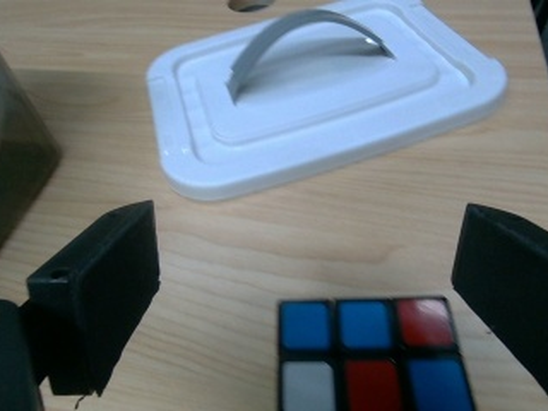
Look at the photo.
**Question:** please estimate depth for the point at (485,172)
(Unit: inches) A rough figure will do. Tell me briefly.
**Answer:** Relative to the camera, the point at (485,172) sits at a depth of 9 in.

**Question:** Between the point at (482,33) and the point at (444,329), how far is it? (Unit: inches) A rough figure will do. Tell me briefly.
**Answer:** The distance separating the point at (444,329) and the point at (482,33) is roughly 11 in.

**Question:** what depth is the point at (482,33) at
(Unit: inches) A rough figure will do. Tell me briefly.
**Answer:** The point at (482,33) lies at roughly 12 in from the camera.

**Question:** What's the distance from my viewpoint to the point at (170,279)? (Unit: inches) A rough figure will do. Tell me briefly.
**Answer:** The distance from the camera to the point at (170,279) is 8 in.

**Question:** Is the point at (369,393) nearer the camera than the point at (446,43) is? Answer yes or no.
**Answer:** yes

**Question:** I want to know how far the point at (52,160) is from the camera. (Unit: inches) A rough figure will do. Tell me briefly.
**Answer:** Seen from the camera, the point at (52,160) lies at a depth of 10 in.

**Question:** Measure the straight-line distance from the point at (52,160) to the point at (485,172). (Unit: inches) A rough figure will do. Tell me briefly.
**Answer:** The distance from the point at (52,160) to the point at (485,172) is 11 in.

